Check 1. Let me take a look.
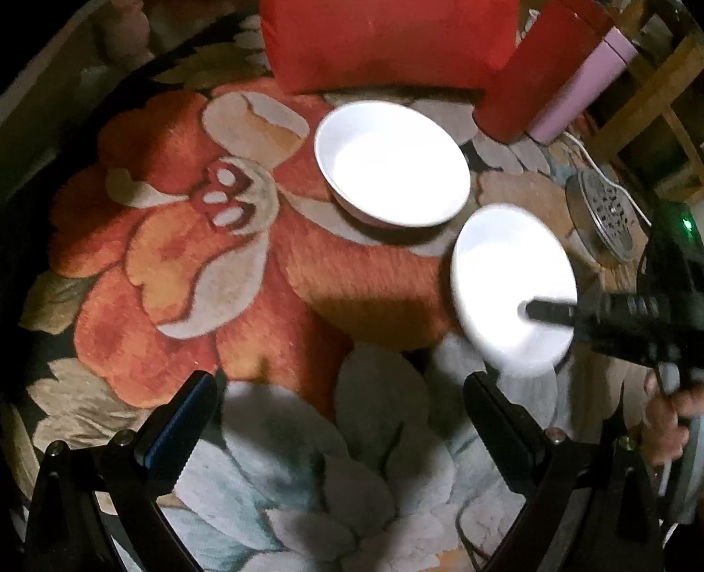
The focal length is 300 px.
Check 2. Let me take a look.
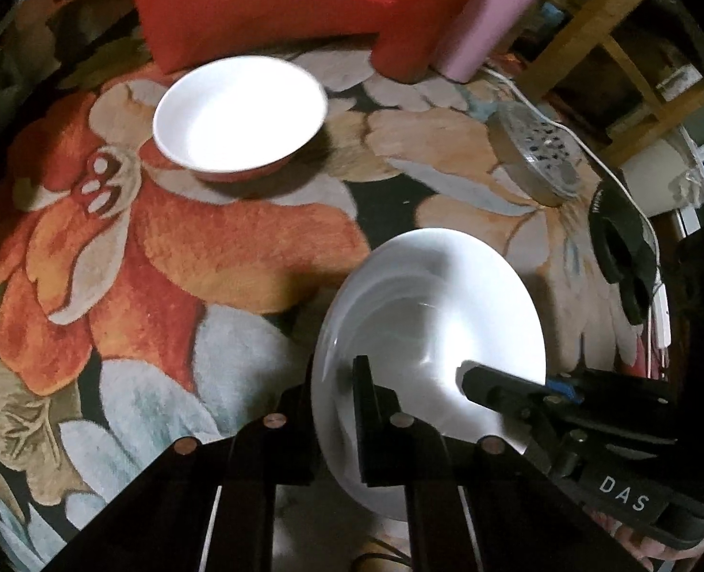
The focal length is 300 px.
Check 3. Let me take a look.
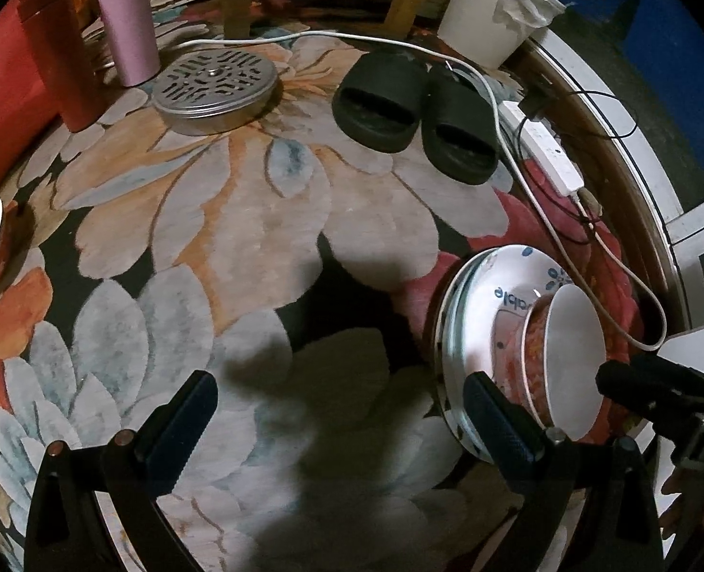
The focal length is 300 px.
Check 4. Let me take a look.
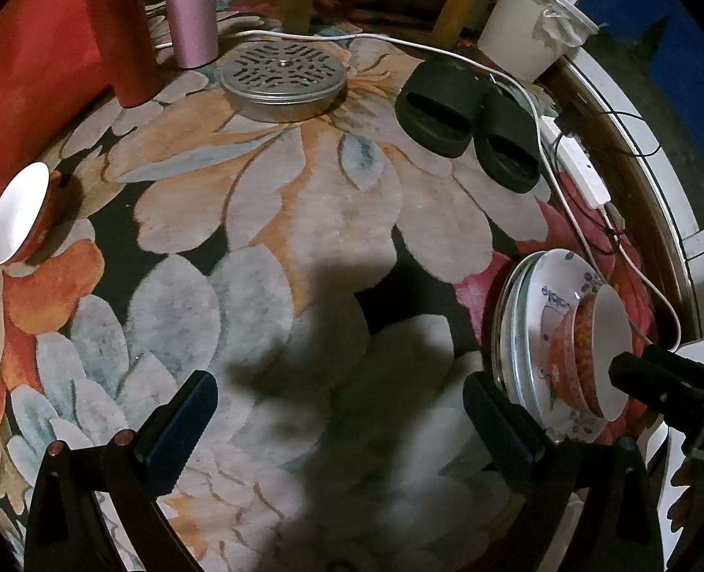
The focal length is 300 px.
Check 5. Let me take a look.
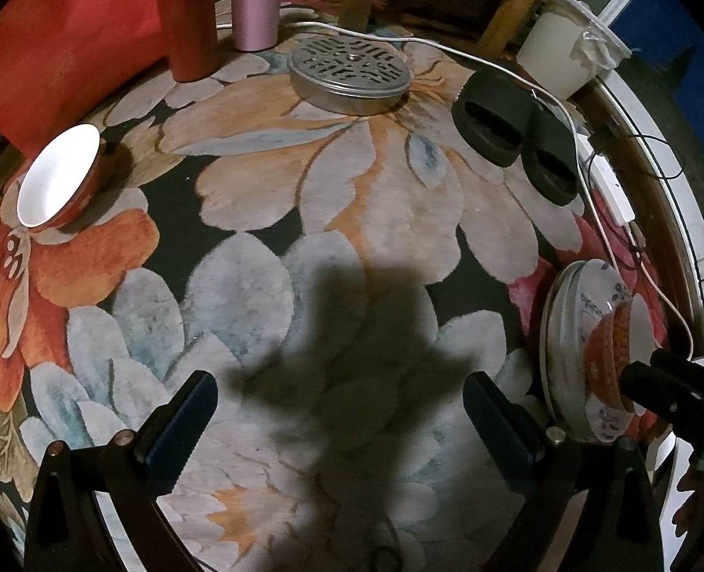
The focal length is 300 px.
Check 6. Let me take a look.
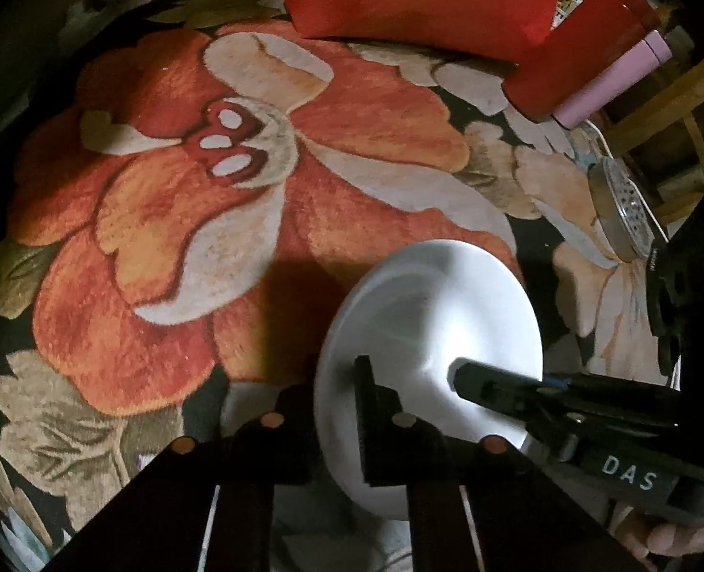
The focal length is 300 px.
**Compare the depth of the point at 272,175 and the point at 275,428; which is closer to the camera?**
The point at 275,428

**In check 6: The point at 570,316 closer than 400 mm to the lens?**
Yes

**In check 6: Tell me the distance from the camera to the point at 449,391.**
140 mm

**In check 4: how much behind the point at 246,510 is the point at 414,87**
117 mm

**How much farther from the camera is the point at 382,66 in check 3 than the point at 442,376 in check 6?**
121 mm

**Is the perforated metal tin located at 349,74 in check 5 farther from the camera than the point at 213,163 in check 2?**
Yes

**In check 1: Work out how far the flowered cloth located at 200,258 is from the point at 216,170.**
76 mm

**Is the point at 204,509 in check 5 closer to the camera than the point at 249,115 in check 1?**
Yes

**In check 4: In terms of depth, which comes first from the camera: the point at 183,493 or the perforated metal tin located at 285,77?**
The point at 183,493

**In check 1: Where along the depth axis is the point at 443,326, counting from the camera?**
206 mm

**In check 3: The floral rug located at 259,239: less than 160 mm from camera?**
No

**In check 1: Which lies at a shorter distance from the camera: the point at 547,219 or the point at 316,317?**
The point at 316,317

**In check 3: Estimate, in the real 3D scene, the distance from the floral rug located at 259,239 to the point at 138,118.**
229 mm

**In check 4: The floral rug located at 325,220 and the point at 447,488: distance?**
254 mm

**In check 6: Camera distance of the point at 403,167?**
174 mm

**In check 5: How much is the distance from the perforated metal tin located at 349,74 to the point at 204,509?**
407 mm

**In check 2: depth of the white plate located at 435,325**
150 mm

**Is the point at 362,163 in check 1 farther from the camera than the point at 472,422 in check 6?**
Yes

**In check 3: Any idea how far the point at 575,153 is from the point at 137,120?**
747 mm

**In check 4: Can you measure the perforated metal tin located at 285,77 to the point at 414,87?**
147 mm

